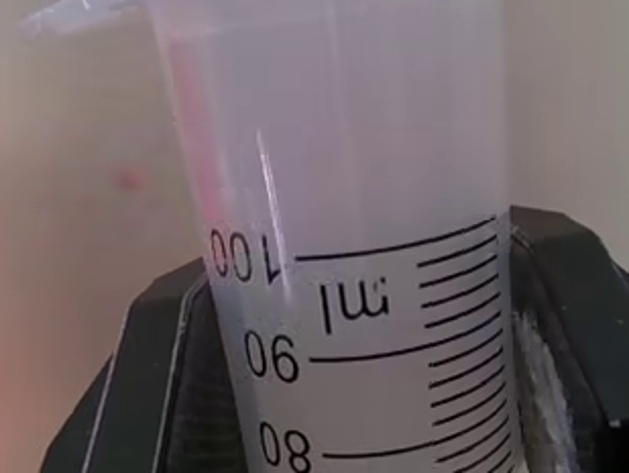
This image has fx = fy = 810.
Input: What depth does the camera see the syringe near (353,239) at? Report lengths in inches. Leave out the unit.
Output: 2.9
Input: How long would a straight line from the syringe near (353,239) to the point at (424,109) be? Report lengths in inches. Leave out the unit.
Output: 0.5
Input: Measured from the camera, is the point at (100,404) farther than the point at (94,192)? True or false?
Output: False
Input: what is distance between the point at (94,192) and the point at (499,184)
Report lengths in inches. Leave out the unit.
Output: 2.4
